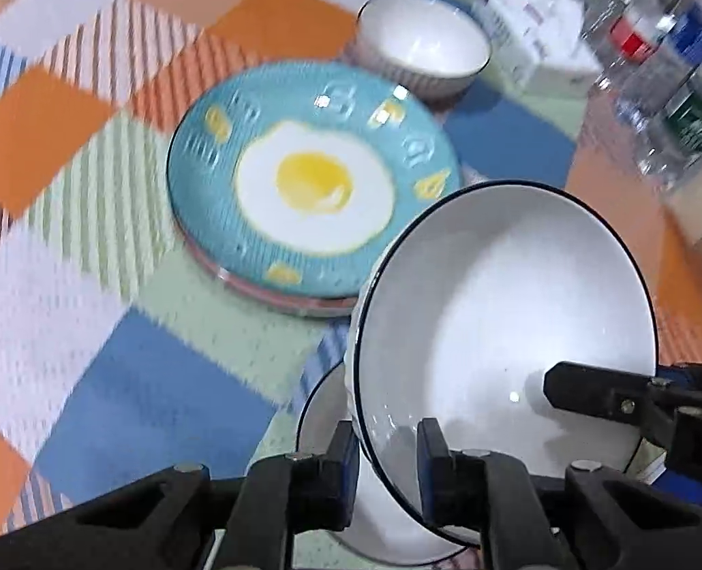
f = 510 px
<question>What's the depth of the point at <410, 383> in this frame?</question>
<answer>16.4 cm</answer>
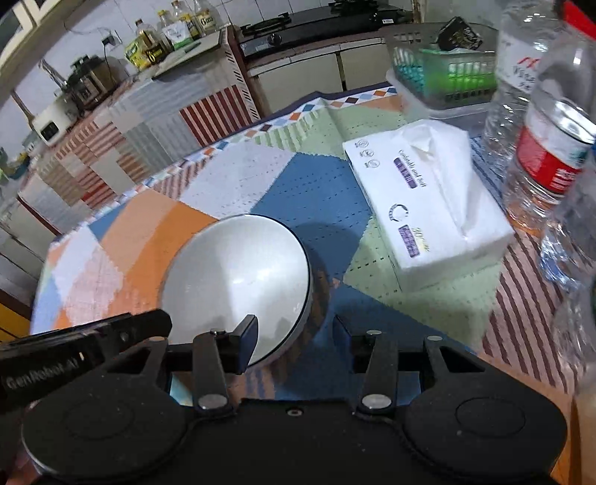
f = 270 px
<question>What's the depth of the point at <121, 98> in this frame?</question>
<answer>77.5 cm</answer>
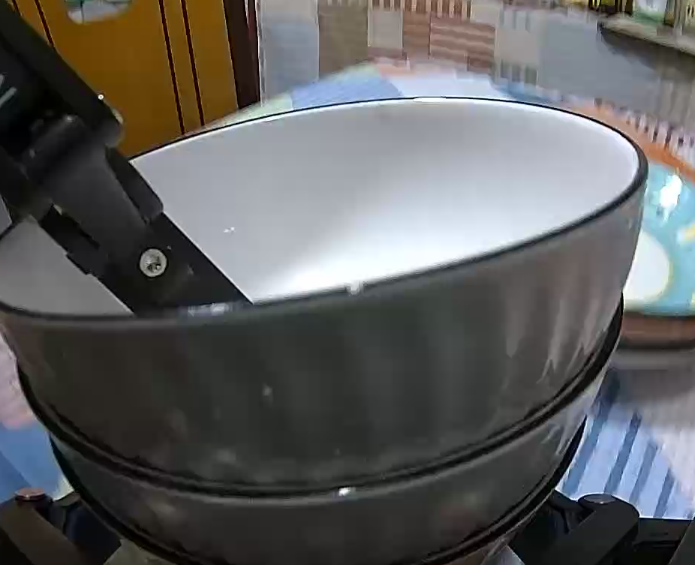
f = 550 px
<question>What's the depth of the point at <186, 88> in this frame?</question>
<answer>68.5 cm</answer>
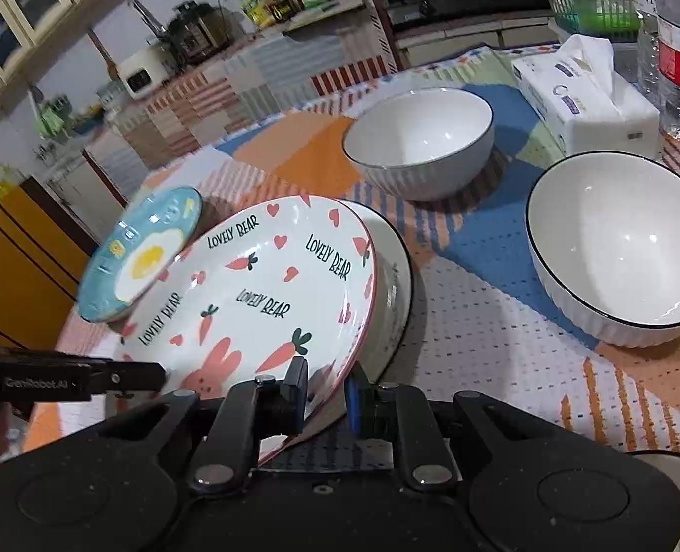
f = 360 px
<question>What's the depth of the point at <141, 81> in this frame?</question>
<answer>121.3 cm</answer>
